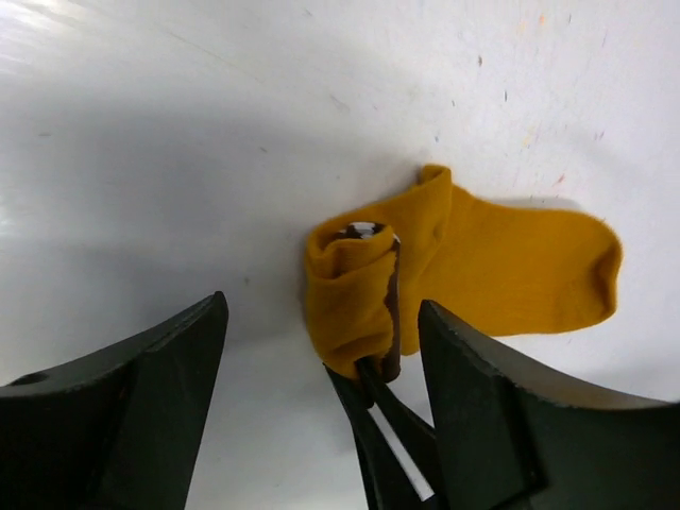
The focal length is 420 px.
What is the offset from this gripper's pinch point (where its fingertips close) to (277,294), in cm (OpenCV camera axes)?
(-2.0, -0.2, 2.6)

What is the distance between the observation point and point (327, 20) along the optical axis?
0.146 metres

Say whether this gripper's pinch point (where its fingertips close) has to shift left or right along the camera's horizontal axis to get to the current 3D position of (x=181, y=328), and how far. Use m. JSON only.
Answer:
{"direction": "left", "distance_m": 0.035}

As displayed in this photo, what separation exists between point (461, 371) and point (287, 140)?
0.333 ft

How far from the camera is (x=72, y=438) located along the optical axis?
0.064m

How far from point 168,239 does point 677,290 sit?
493mm

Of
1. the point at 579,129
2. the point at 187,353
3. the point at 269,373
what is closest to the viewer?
the point at 187,353

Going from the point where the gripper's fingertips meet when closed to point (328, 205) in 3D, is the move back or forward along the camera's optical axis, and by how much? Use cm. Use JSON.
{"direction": "forward", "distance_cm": 2.4}

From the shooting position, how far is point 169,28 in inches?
4.84

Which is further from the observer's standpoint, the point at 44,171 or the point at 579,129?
the point at 579,129

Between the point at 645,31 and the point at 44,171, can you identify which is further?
the point at 645,31

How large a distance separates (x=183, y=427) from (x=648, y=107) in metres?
0.332

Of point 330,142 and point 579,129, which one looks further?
point 579,129

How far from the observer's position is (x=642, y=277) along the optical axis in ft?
1.195

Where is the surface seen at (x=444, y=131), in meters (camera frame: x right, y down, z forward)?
(0.049, -0.058, 0.191)

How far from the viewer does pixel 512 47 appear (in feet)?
0.640

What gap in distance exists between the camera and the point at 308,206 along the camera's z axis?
0.168m

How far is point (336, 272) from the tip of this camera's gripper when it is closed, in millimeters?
23

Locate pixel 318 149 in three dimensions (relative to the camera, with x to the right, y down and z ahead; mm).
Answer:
(-8, -42, 162)

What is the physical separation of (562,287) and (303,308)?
0.614 ft

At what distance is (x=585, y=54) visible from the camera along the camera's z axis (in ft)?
0.736

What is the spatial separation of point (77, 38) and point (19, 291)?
0.250ft

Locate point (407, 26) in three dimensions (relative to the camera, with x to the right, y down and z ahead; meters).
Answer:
(0.027, -0.092, 0.163)

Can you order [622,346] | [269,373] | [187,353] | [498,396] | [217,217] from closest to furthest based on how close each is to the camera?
[498,396] → [187,353] → [217,217] → [269,373] → [622,346]

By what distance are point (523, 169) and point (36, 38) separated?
219 mm

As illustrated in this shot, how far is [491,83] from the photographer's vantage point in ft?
0.644

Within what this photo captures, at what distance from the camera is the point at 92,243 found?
13.2 centimetres
